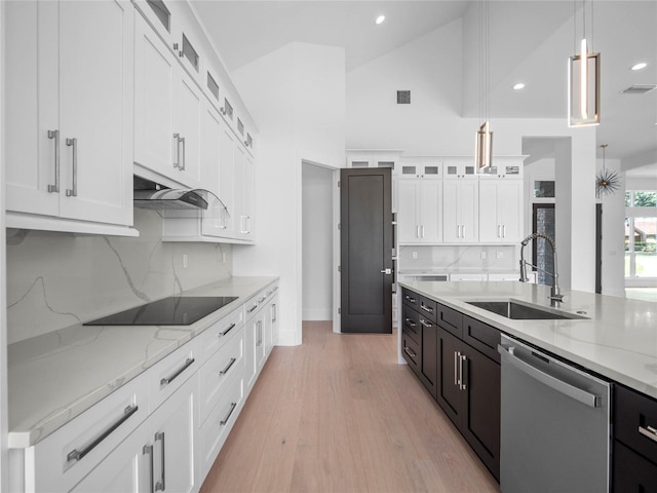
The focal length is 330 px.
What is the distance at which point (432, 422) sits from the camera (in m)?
2.36

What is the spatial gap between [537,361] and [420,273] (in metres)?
4.34

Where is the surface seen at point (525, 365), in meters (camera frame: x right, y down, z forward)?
(0.77, 0.47, 1.29)

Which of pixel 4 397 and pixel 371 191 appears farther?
pixel 371 191

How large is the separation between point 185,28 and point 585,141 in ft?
22.1

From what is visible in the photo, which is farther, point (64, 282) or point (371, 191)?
point (371, 191)

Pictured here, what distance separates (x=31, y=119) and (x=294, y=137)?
11.8 ft

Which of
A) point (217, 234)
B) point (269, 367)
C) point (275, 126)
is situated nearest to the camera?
point (217, 234)

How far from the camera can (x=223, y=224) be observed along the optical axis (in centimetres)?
289

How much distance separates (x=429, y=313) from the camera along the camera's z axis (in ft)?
8.70

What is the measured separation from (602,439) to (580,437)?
92 millimetres

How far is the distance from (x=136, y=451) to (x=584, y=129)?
7724 millimetres

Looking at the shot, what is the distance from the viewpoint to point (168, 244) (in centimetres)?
258

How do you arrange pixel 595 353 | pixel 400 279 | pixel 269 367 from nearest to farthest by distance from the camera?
pixel 595 353 → pixel 269 367 → pixel 400 279

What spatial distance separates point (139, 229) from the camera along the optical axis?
7.07 feet

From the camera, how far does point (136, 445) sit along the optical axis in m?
1.04

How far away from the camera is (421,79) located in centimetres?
609

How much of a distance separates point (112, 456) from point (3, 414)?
366 millimetres

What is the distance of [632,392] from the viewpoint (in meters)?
0.89

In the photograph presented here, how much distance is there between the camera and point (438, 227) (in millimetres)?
5766

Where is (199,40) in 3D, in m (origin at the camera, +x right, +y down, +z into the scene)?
(-0.92, -1.48, 2.34)

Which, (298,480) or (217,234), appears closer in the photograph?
(298,480)

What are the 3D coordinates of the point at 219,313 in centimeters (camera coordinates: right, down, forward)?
(-62, 38, 184)
